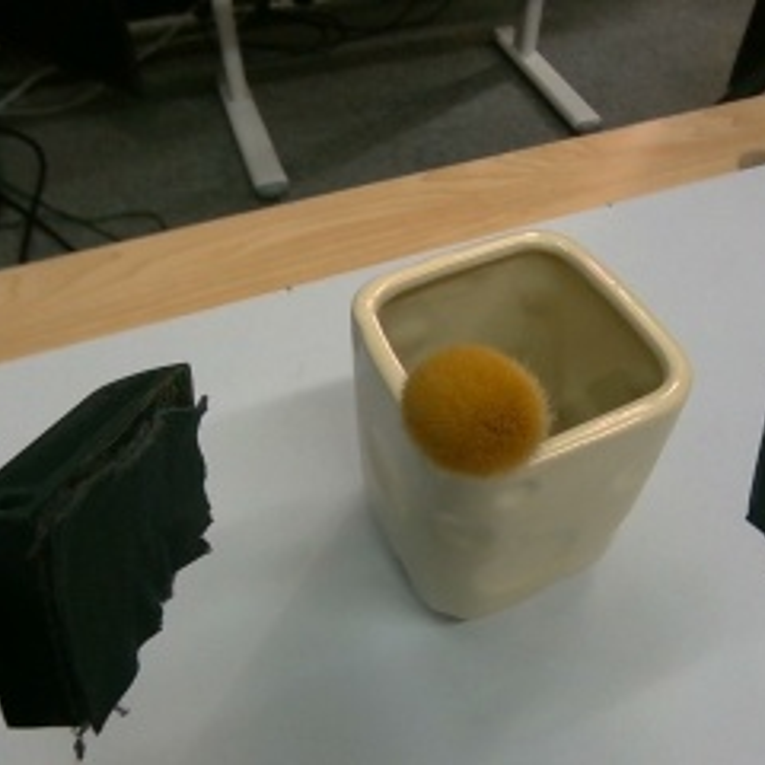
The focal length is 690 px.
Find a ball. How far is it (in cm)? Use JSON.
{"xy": [473, 412], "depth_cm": 13.1}
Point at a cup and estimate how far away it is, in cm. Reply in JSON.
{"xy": [505, 527], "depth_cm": 18.8}
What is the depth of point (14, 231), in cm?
131.3
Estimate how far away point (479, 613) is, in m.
0.243
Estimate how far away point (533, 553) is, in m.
0.212
